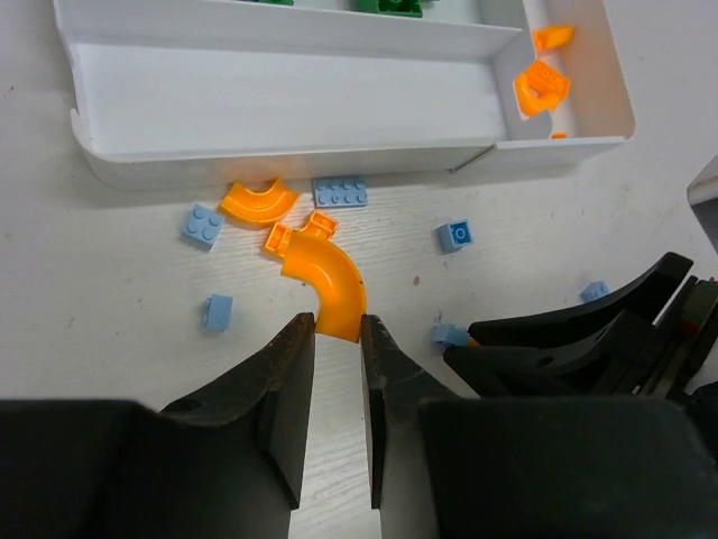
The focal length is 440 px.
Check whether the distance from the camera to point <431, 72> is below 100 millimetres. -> No.
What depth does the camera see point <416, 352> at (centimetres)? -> Estimated at 26.1 centimetres.
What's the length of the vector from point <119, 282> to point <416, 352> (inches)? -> Roughly 6.4 inches in a straight line.
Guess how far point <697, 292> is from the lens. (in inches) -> That's 6.6 inches.
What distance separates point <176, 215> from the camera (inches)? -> 8.6 inches or so.
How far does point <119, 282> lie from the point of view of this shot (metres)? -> Point <119, 282> sits about 0.204 metres away.
